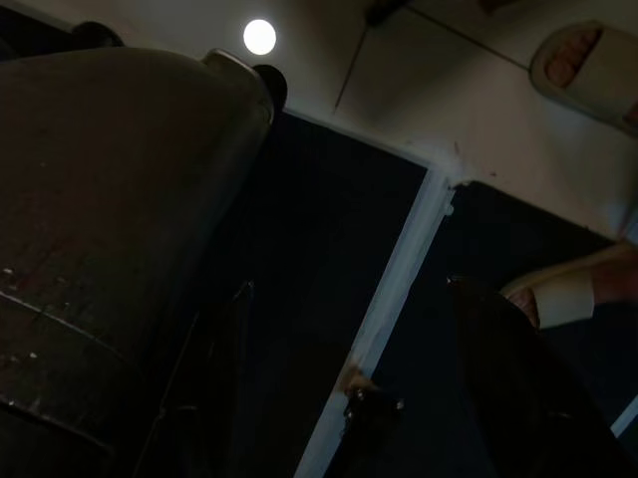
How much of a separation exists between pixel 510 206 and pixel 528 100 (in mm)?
163

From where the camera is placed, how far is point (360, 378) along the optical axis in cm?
70.6

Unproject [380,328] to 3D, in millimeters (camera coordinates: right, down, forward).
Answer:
(102, 158, 676)

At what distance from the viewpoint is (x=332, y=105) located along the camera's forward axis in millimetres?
623

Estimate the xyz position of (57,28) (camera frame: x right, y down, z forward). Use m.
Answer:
(-0.367, -0.288, 0.565)

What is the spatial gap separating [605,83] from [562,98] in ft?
0.17

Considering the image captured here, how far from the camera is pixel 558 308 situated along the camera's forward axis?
615 mm

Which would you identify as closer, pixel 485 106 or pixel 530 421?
pixel 530 421

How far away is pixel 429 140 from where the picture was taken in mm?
628

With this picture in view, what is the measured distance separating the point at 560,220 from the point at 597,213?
0.214 feet

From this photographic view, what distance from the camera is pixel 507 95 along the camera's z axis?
0.61m

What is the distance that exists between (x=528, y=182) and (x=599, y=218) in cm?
14.5

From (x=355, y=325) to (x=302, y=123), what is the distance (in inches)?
13.16

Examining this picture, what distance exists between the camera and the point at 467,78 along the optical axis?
24.05 inches

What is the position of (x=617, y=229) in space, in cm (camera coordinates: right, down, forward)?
(49.1, -0.7, 66.2)

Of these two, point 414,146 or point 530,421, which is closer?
point 530,421

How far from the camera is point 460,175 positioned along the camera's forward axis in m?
0.63

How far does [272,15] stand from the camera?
60.7 cm

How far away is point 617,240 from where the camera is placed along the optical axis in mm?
664

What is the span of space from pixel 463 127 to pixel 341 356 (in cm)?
41.8
